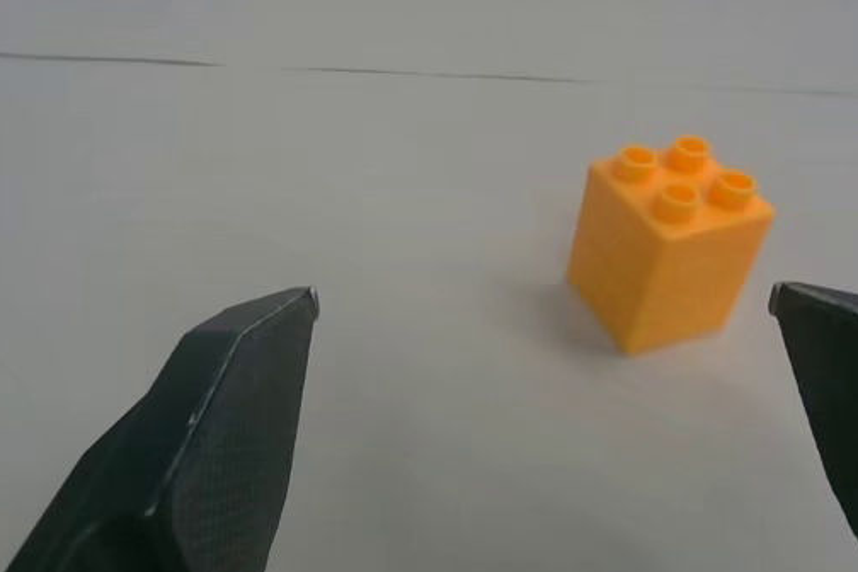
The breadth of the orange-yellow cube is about 4 centimetres.
